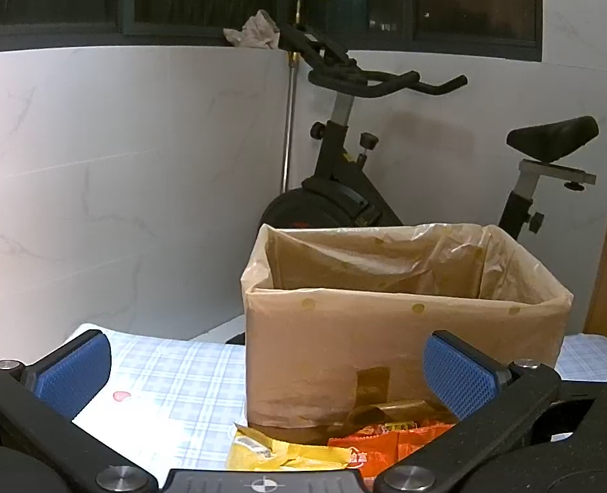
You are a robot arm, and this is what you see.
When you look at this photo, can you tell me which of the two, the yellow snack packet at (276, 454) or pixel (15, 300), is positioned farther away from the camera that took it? Pixel (15, 300).
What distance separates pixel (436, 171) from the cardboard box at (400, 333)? 47.7 in.
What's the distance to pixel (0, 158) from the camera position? 38.8 in.
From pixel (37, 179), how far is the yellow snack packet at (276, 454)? 40.0 in.
